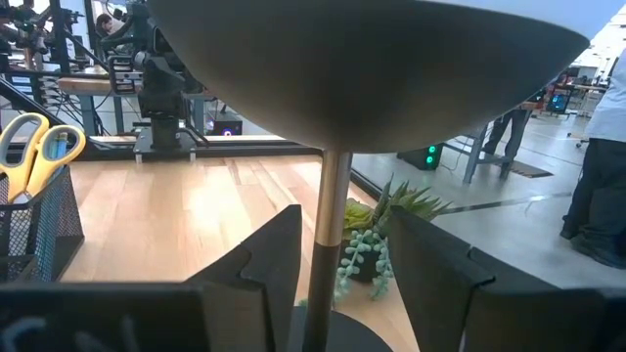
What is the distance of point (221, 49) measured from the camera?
0.067 meters

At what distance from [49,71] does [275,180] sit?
75.70 inches

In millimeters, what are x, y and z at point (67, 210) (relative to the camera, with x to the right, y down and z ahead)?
(-289, 39, 367)

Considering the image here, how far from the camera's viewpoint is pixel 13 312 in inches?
1.33

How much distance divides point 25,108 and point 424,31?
2.496ft

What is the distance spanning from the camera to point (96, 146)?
25.73 inches

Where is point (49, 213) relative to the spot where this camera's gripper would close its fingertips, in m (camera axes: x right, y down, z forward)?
(-0.285, 0.019, 0.215)

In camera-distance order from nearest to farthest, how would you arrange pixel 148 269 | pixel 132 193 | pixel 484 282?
pixel 484 282 < pixel 148 269 < pixel 132 193

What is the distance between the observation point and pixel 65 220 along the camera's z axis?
367 mm

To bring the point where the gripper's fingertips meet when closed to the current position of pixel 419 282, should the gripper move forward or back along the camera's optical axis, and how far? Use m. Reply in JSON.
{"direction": "back", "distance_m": 0.027}

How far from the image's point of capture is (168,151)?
2.240ft

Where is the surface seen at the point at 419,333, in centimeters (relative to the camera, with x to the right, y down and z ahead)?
(2.7, 4.1, 8.3)

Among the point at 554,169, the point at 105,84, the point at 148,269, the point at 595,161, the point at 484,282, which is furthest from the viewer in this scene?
the point at 554,169

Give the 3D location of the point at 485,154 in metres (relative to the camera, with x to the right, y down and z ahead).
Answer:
(1.910, -0.258, 3.550)

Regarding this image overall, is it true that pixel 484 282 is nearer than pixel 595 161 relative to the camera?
Yes

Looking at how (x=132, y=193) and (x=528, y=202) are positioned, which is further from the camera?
(x=528, y=202)

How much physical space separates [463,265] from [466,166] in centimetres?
383.9

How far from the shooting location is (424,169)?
11.231 ft

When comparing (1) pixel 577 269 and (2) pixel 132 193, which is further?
(1) pixel 577 269

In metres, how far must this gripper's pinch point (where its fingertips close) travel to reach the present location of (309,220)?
0.418

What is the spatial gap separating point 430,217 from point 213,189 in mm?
406

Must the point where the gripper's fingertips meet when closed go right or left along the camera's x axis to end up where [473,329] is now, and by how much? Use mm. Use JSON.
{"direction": "right", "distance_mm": 20}

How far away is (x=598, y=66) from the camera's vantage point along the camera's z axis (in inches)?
164.98

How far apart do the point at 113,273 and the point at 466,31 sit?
41.2 cm

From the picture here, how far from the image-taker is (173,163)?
2.260 ft

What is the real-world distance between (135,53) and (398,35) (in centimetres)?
61.9

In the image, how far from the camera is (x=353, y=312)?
33.8 centimetres
